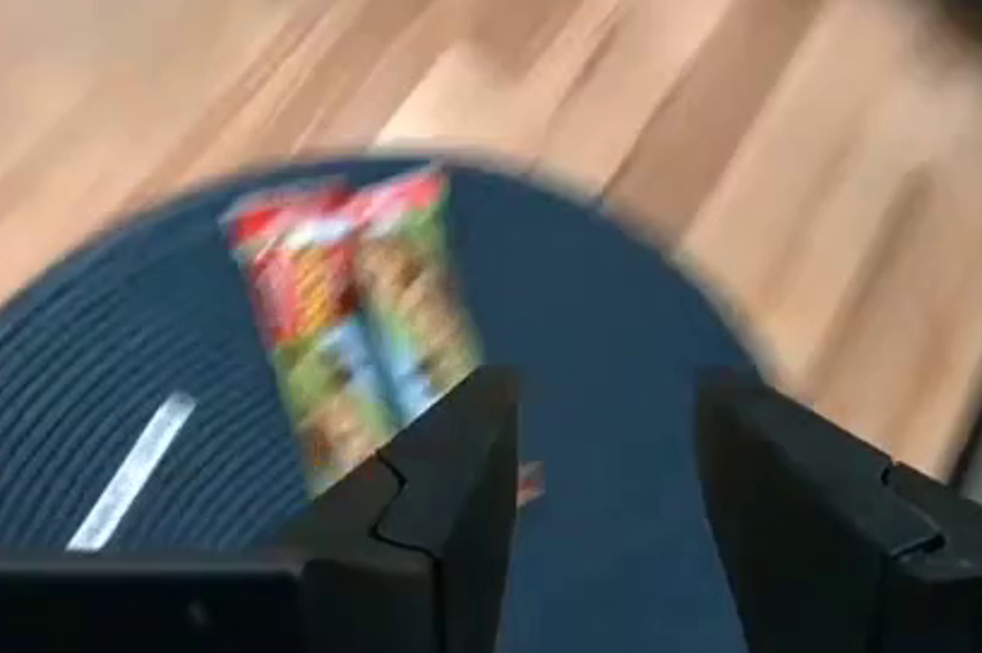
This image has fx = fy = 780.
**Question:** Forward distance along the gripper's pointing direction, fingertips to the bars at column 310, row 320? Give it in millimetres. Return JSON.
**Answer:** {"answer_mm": 155}

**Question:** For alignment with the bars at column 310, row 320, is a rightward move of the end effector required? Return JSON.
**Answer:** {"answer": false}

